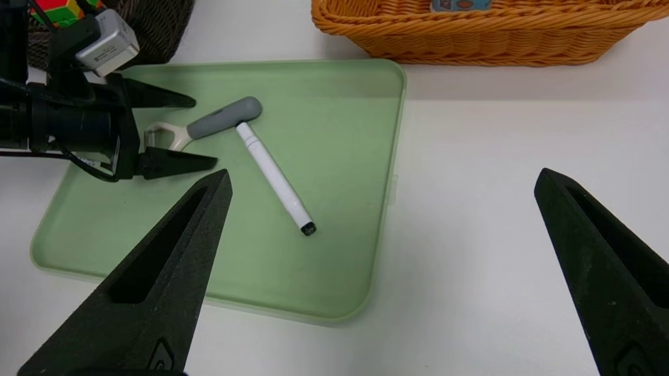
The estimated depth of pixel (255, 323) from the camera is 34.3 cm.
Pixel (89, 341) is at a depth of 6.4 cm.
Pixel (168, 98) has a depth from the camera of 45.3 cm.
